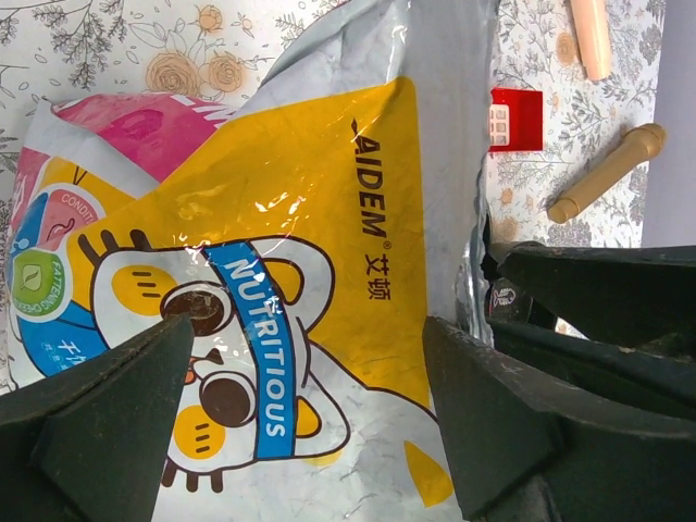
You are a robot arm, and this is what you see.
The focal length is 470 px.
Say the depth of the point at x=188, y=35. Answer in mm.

It's about 334 millimeters away.

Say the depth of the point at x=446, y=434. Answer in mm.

It's about 126 millimeters away.

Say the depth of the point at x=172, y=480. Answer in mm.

It's about 193 millimeters away.

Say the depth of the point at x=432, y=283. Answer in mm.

It's about 144 millimeters away.

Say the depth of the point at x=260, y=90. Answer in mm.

It's about 137 millimeters away.

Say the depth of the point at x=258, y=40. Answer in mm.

It's about 366 millimeters away.

